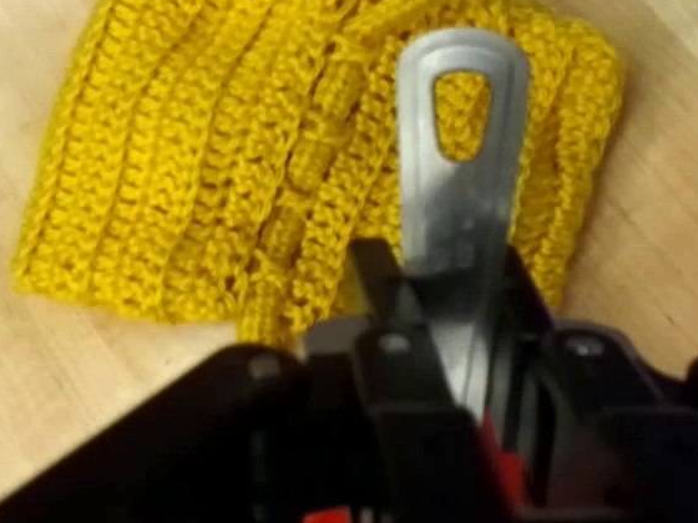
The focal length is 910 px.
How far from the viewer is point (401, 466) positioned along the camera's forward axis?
0.096 meters

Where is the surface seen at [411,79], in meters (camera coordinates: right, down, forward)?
(0.011, -0.031, 0.156)

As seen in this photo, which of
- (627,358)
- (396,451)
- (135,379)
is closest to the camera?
(396,451)

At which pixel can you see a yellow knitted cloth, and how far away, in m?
(213, 131), 0.308 m

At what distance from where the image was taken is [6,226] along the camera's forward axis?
0.365 m

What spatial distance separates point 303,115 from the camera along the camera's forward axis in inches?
12.23

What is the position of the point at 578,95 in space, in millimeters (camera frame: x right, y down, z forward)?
(77, -56, 313)

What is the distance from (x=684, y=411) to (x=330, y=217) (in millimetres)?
221

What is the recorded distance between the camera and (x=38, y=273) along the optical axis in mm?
320

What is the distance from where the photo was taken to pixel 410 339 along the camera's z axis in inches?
5.22

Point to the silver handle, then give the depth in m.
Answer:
[464, 199], 0.158 m

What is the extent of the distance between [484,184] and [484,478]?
0.072 m

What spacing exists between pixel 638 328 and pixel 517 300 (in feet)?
0.615

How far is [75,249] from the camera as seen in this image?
0.314m

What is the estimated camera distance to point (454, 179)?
6.20 inches

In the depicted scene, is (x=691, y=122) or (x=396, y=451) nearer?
(x=396, y=451)

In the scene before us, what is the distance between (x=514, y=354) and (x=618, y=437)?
0.044 m

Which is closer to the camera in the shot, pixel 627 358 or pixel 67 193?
pixel 627 358

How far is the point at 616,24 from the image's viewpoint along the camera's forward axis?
33.4cm
